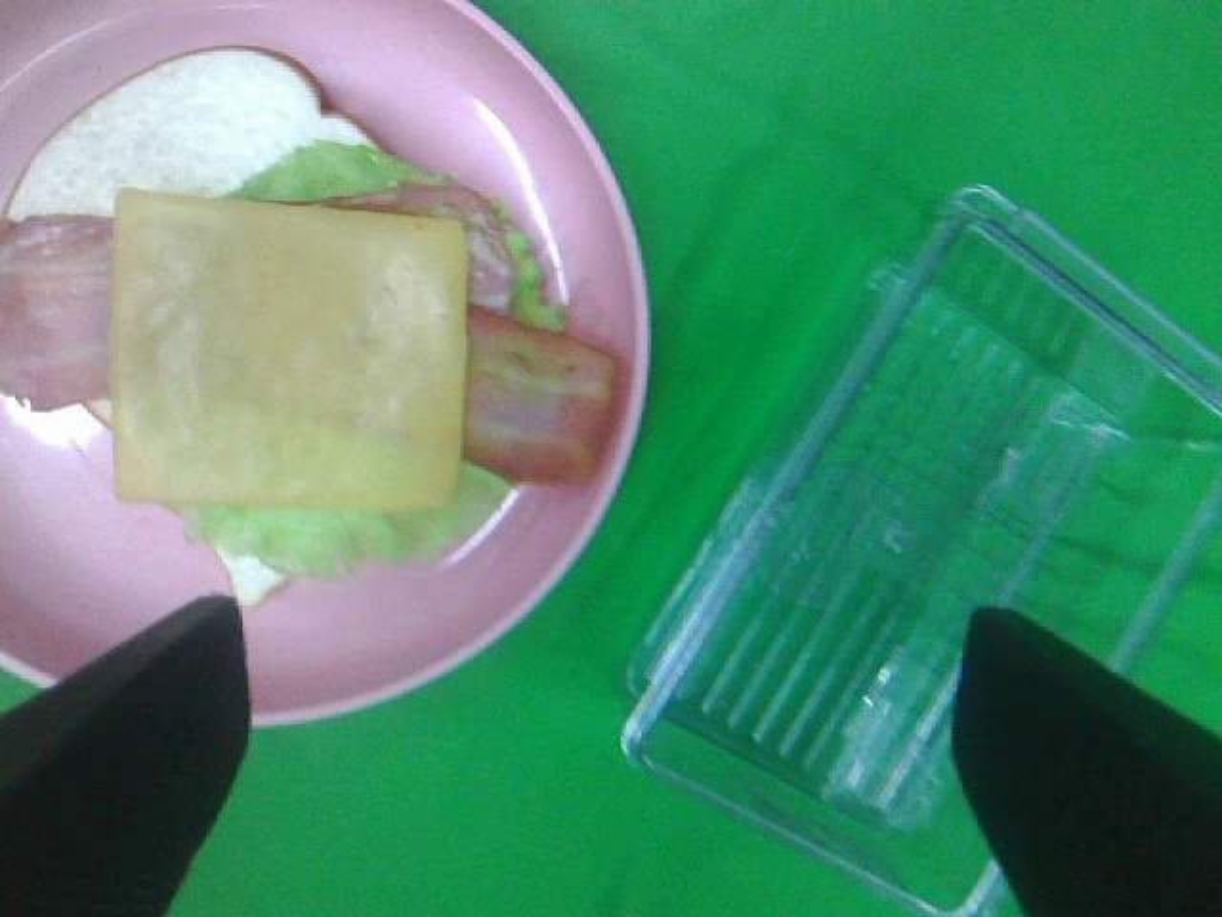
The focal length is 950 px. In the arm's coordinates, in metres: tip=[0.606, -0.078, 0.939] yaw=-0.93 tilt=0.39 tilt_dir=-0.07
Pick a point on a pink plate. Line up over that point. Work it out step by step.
Pink plate: at (426, 71)
Going straight down, the gripper lands at: (455, 497)
Gap right in the image: about -0.006 m
Gap up in the image: about 0.118 m
Image right, in the arm's axes = (cos(yaw), sin(yaw)) = (cos(-0.93), sin(-0.93)) = (0.598, -0.802)
Image up, in the arm's axes = (-sin(yaw), cos(yaw)) = (0.802, 0.598)
Move = gap right * image right + gap up * image up = -0.006 * (0.598, -0.802) + 0.118 * (0.802, 0.598) = (0.091, 0.075) m
New position = tip + move = (0.606, -0.078) + (0.091, 0.075) = (0.697, -0.003) m
Distance to move = sqrt(0.091^2 + 0.075^2) = 0.118 m
Lined up to begin with (within 0.02 m)? 0.118 >= 0.02, so no
